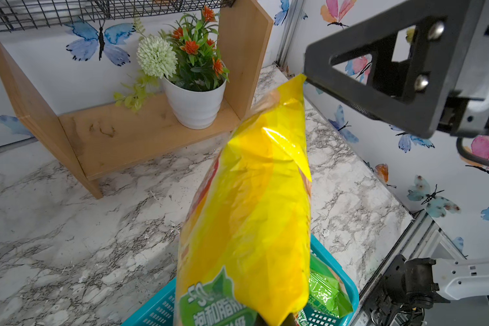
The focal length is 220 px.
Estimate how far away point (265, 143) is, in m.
0.107
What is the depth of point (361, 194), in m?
0.693
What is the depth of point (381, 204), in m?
0.701
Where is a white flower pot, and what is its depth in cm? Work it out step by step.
Position in the image: (196, 106)
Edge pixels: (169, 103), (220, 105)
Apparent span = √((220 − 169)² + (105 − 103)²) = 51 px
Actual span ≈ 10.1 cm
Distance from the camera = focal length × actual span ÷ apparent span = 220 × 10.1 ÷ 51 = 43.6 cm
